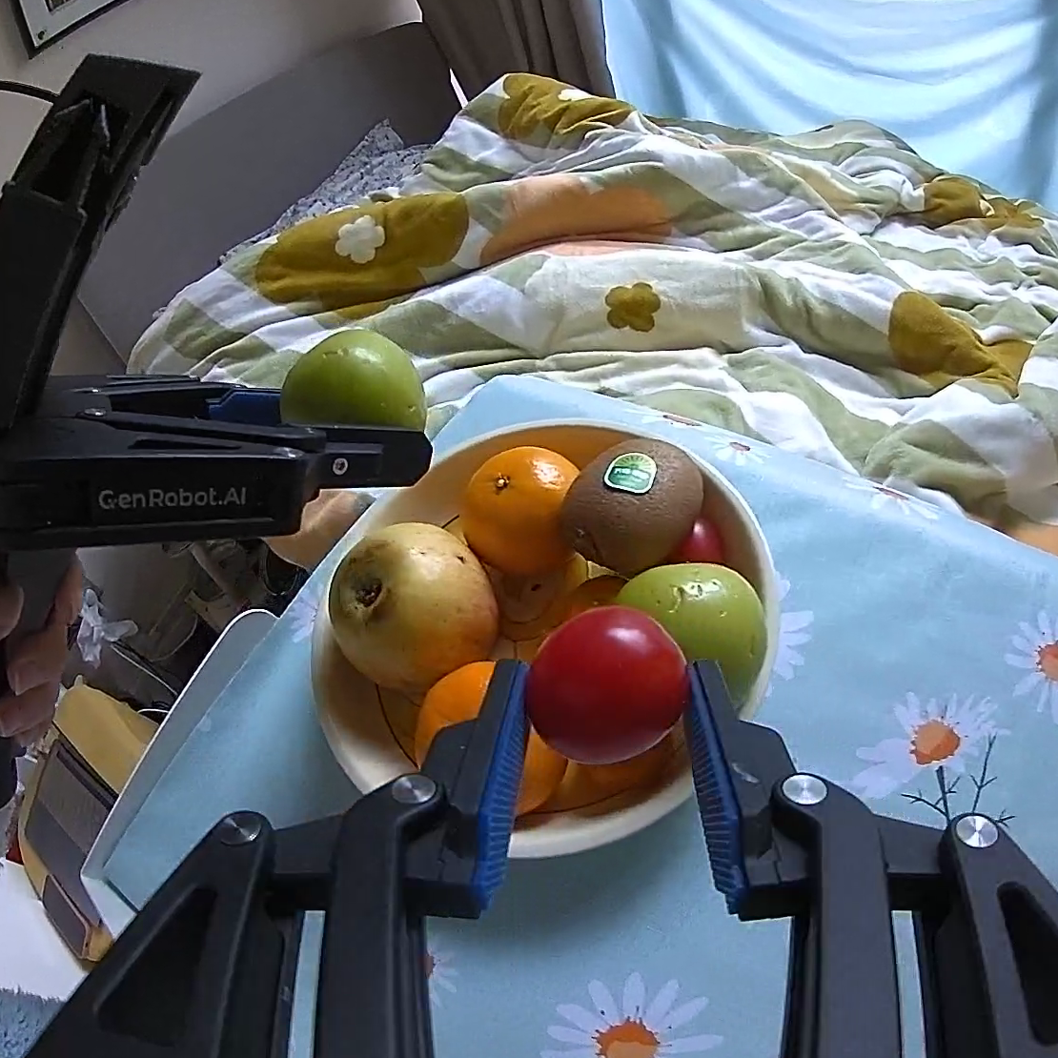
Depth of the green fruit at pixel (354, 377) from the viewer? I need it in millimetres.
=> Approx. 168 mm.
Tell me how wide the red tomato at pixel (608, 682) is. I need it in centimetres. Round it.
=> Approx. 3 cm.
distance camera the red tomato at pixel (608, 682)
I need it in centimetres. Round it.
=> Approx. 11 cm.
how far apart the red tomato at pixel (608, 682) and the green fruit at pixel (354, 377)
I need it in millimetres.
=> Approx. 126 mm.
